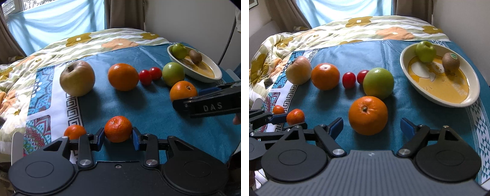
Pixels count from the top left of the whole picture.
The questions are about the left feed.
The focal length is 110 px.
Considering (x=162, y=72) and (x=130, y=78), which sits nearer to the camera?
(x=130, y=78)

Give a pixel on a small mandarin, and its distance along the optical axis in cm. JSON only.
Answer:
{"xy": [118, 129], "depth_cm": 13.5}

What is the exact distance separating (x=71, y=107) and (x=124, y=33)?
3.578 ft

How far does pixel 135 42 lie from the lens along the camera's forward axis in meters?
0.86

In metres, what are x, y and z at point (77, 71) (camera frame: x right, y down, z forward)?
(-0.073, -0.059, 0.185)

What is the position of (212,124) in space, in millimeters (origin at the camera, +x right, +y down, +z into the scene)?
(191, 41, 168)

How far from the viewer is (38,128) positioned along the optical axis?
176mm

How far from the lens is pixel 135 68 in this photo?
0.28 metres

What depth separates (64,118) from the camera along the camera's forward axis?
0.632ft

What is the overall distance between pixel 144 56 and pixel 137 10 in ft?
4.54

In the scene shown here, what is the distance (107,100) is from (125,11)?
4.975 feet

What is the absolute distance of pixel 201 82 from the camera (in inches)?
9.79

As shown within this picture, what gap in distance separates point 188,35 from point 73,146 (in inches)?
47.79

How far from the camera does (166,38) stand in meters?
1.06

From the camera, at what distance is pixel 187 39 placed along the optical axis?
80.5cm

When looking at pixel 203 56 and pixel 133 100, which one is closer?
pixel 133 100

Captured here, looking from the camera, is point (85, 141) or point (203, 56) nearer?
point (85, 141)

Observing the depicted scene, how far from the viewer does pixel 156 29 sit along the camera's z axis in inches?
43.99
